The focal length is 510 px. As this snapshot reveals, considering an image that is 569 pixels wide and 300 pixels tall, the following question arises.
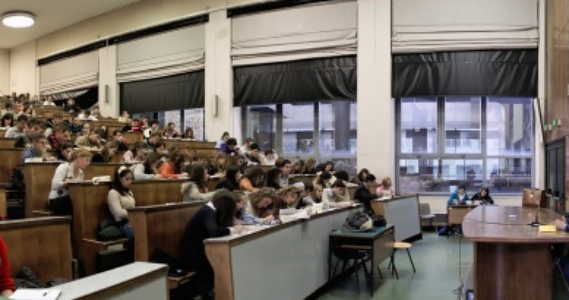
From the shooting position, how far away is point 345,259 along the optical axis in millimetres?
5412

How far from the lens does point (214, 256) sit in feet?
10.9

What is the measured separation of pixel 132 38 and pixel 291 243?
33.7 feet

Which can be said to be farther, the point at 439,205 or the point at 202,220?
the point at 439,205

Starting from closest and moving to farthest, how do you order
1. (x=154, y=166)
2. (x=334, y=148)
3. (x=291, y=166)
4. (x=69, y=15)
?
(x=154, y=166)
(x=291, y=166)
(x=334, y=148)
(x=69, y=15)

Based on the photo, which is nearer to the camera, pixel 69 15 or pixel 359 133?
pixel 359 133

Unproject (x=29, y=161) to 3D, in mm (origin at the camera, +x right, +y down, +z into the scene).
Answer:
(-2606, 124, 5343)

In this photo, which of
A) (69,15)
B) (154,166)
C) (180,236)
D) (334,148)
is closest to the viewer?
(180,236)

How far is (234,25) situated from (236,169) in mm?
5767

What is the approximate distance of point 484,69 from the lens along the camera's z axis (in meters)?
9.39

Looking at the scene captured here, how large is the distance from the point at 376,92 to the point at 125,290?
8.14m

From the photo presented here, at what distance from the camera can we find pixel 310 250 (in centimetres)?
477

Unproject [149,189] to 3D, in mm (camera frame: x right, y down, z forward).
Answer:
(-1406, 417, 5408)

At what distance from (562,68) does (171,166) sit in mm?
5892

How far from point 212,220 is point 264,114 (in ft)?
25.5

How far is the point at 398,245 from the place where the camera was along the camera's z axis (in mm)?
6088

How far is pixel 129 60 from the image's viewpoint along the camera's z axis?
13190 millimetres

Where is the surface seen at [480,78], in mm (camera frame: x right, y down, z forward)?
(3637, -1324, 9416)

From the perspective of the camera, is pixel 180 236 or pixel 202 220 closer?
pixel 202 220

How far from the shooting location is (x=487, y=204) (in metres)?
8.86

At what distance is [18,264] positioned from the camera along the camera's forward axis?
3143 millimetres

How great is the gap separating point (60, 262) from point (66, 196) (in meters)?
1.53

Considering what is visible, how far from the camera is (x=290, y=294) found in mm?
4231
